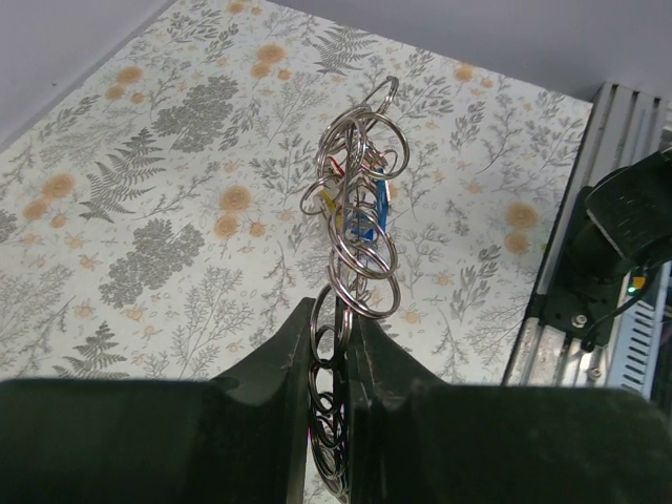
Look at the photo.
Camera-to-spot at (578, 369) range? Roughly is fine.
approx. 42cm

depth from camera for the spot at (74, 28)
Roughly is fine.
approx. 61cm

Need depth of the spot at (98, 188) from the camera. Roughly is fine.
approx. 53cm

